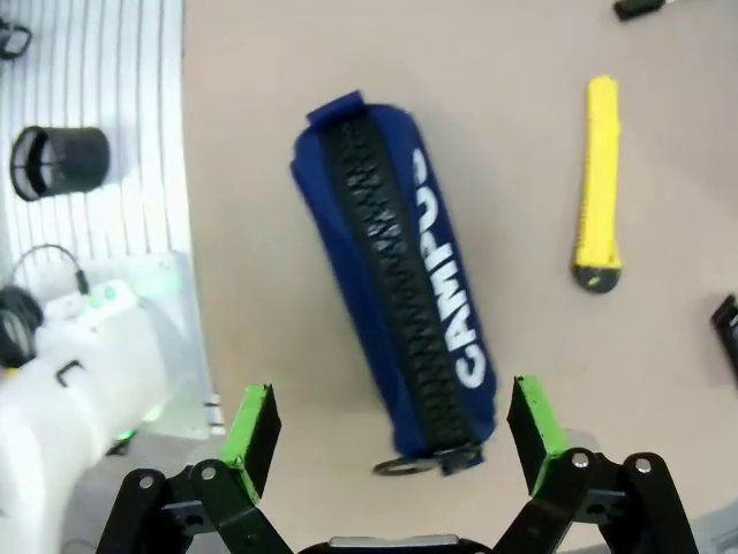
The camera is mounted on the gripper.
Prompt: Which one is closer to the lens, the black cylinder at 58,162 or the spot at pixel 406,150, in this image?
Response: the spot at pixel 406,150

